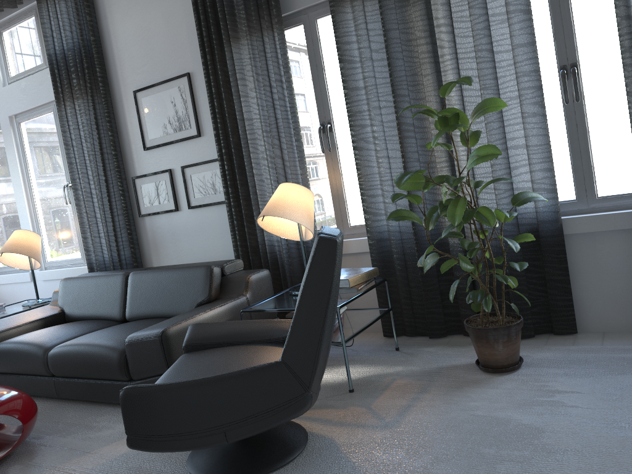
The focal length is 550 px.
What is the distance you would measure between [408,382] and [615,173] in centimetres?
146

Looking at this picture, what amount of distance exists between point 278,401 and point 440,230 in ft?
5.35

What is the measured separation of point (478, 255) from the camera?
9.59 feet

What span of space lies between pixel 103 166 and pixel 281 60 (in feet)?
5.96

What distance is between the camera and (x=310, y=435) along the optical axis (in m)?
2.18

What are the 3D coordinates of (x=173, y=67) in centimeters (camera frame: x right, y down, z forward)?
(-105, -108, 401)

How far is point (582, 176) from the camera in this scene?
9.13ft

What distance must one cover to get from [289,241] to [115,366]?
4.21ft

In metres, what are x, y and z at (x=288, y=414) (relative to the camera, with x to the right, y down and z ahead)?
(-0.09, 0.66, 1.81)

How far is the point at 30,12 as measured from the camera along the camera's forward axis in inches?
189

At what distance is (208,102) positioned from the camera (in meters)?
3.78

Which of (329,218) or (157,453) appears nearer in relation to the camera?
(157,453)

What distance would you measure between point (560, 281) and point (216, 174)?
235cm

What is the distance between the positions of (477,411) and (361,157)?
159 cm

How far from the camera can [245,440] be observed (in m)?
2.08

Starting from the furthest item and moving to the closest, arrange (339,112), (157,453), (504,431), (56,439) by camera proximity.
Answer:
(339,112) > (56,439) > (157,453) > (504,431)

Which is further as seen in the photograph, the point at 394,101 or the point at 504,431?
the point at 394,101

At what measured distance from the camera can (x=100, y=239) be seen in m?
4.54

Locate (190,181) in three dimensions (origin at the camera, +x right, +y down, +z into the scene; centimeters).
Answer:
(-93, -25, 406)

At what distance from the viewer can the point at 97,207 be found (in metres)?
4.54

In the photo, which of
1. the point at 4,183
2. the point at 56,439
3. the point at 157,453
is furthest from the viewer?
the point at 4,183

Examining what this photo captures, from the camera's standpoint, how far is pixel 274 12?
3393 mm
